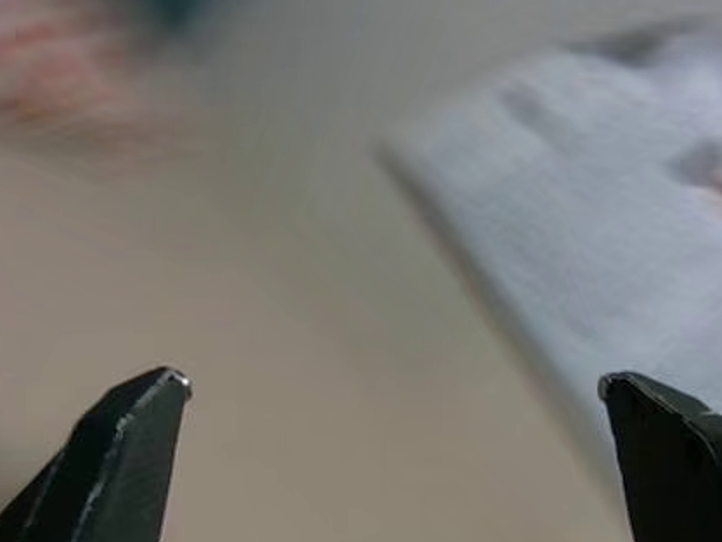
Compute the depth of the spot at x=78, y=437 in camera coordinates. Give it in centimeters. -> 8 centimeters.
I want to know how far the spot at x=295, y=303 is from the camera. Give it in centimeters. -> 82 centimeters.
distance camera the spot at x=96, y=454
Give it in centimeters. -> 8 centimeters.
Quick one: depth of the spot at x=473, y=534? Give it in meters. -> 0.77 meters.
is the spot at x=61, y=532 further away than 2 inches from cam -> Yes.
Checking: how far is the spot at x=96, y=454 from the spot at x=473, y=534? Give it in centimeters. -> 76 centimeters.
